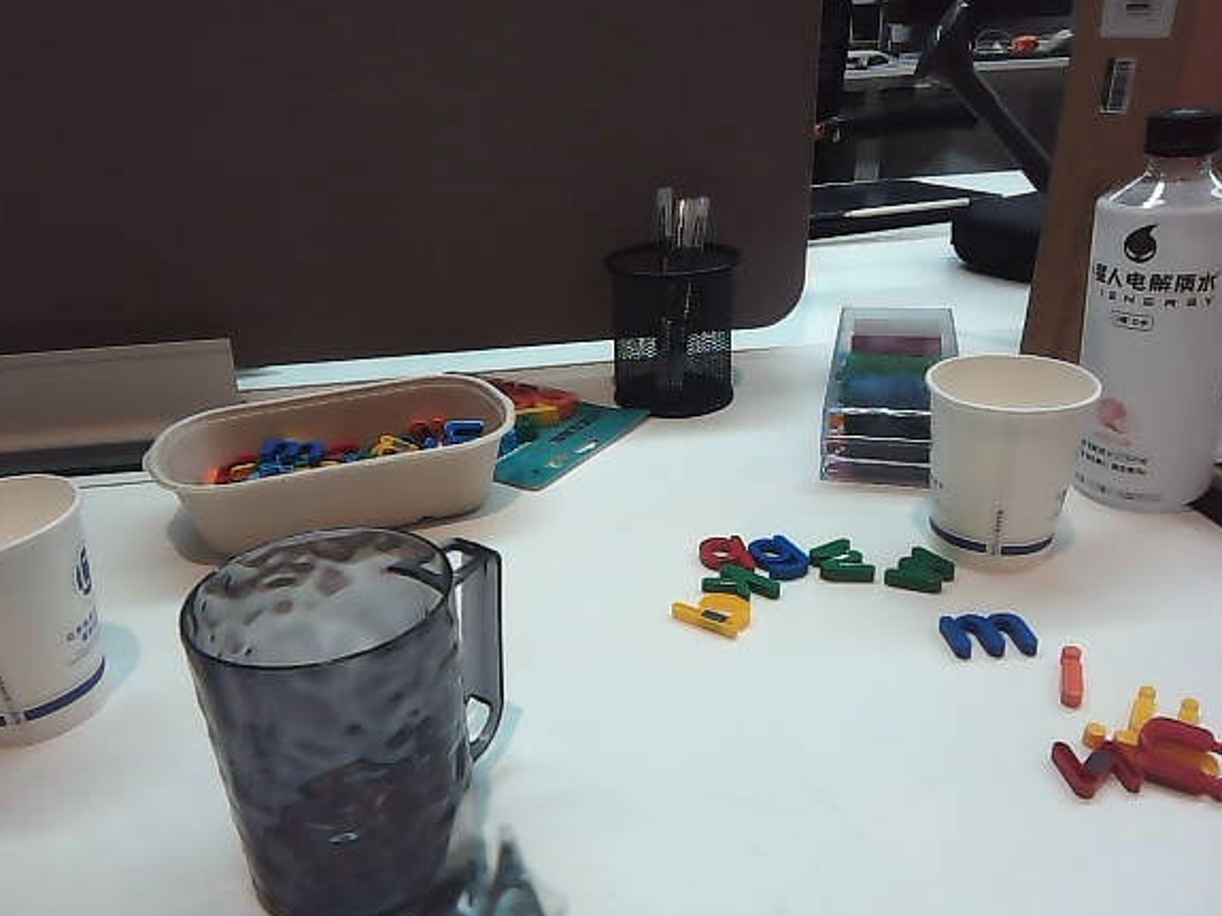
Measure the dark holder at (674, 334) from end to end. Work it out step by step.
Physical span ≈ 10.9 cm
Endpoints: (672, 251), (672, 415)
Span in the image = 415 − 251 = 164 px
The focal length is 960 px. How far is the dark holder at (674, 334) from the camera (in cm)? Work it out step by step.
Depth = focal length × physical span / span in the image = 960 × 10.9 / 164 = 63.8 cm
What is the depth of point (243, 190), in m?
0.654
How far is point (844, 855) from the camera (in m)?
0.304
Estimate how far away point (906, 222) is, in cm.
114.2
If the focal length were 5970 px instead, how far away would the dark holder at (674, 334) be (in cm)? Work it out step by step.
Depth = focal length × physical span / span in the image = 5970 × 10.9 / 164 = 396.8 cm
